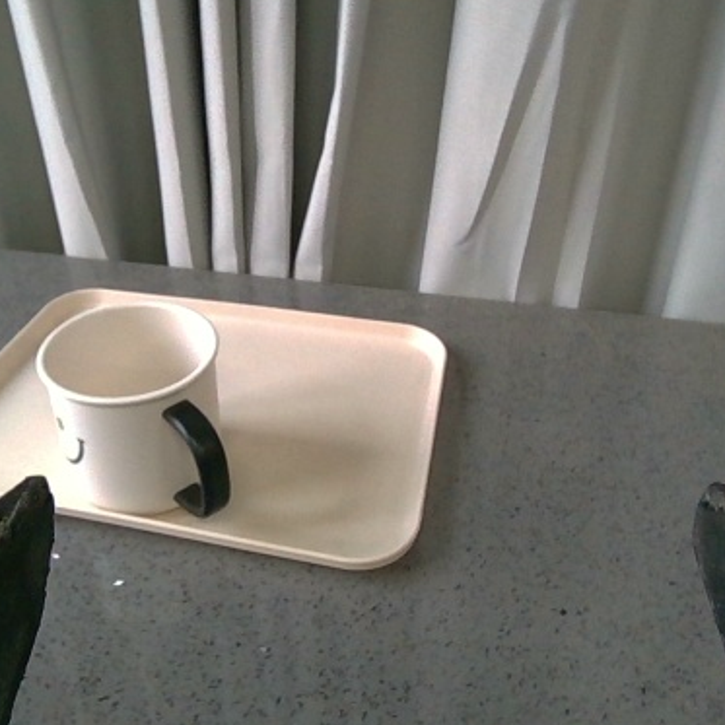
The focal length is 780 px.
1. What's the distance between the gripper's fingertips and the mug at <129, 405> in inches? Answer in a sentence.
The mug at <129, 405> is 11.6 in away.
2. Hey, is the plate at <329, 438> within 20 in of your fingertips right now? Return a boolean.
True
